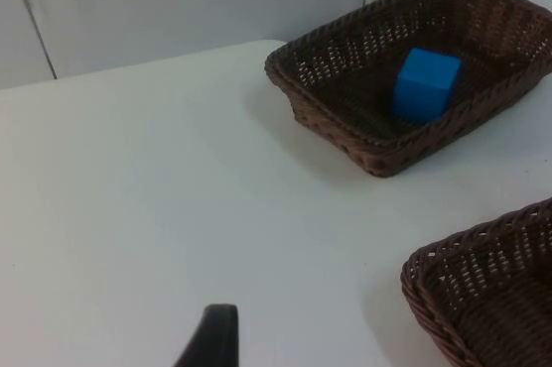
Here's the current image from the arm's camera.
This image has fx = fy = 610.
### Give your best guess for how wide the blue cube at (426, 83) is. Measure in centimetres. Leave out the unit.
5

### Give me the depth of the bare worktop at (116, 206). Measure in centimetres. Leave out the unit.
60

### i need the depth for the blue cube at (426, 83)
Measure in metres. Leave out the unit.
0.58

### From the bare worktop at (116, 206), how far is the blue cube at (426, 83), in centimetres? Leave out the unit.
32

